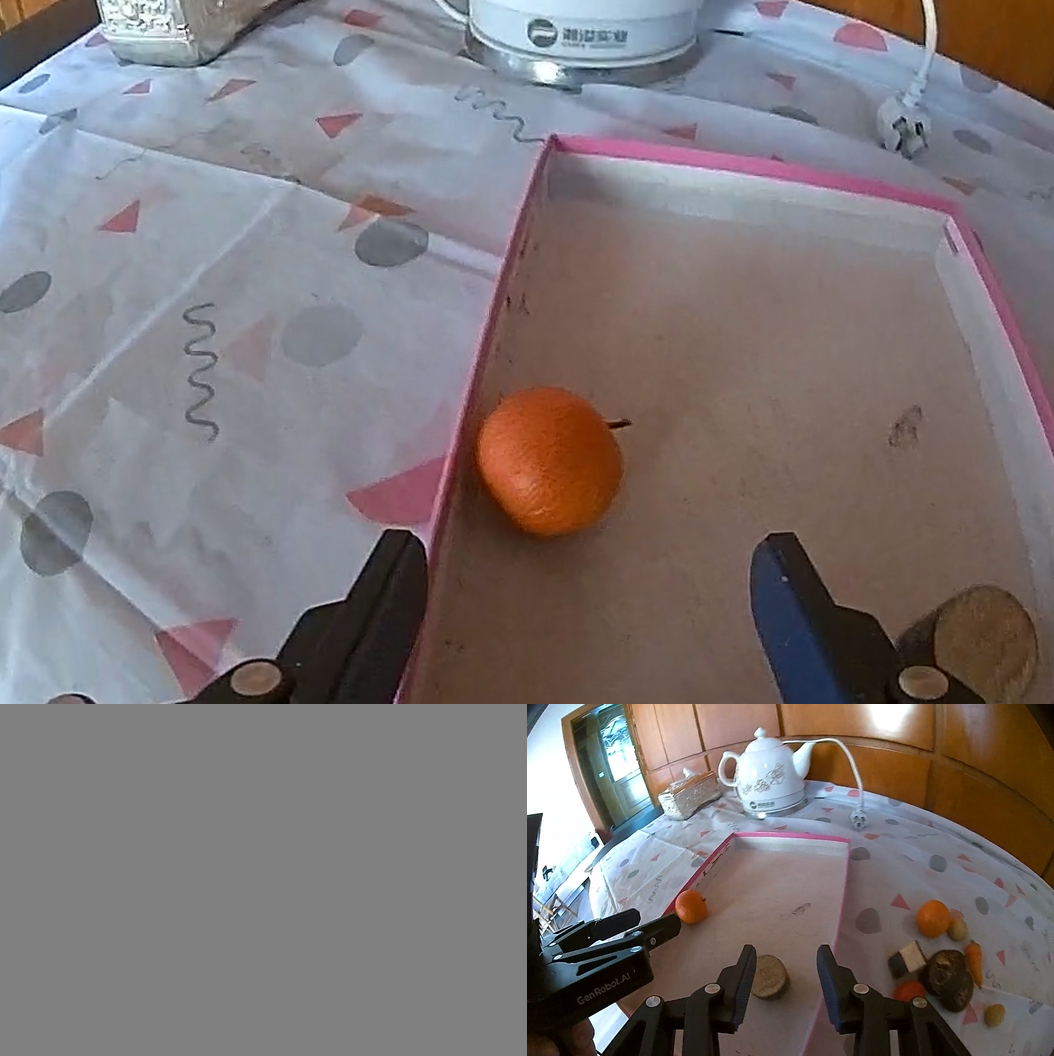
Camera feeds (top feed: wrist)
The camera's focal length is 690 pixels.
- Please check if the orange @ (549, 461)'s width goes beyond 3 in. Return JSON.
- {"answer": false}
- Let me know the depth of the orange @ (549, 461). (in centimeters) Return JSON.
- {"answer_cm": 16.3}
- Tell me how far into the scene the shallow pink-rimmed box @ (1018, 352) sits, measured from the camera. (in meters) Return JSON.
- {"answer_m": 0.216}
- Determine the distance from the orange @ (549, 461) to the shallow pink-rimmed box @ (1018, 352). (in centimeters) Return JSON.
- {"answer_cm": 17.7}
